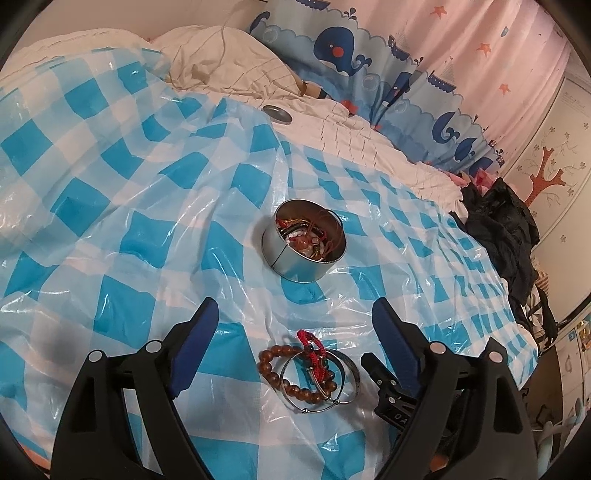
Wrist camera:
<question>Give an estimate of the distance between the blue-and-white checked plastic sheet at (129, 236) and the cream bedding at (229, 63). No need to be exact. Write numbers in words.</question>
<answer>Seventy-six centimetres.</answer>
<question>Give an estimate of the distance between pixel (346, 83) and the round metal tin at (291, 264). No need to be exact. Write numbers in words.</question>
<answer>One hundred two centimetres.</answer>
<question>Give an estimate of the distance between the small round metal lid at (277, 112) and pixel (315, 142). No need to be exact. Write numbers in words.</question>
<answer>Seventeen centimetres.</answer>
